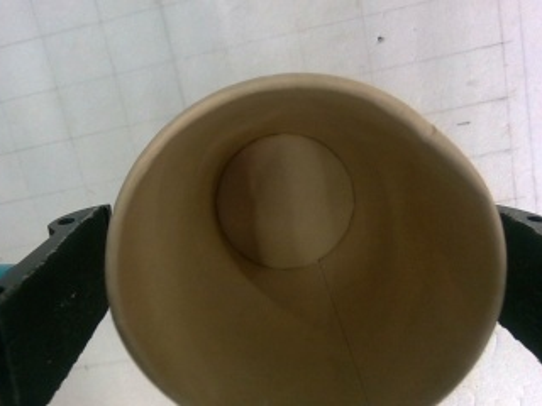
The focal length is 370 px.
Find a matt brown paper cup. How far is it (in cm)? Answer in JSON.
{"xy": [300, 254], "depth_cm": 14.6}
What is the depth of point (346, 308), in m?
0.11
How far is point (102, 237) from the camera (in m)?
0.09
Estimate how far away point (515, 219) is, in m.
0.08
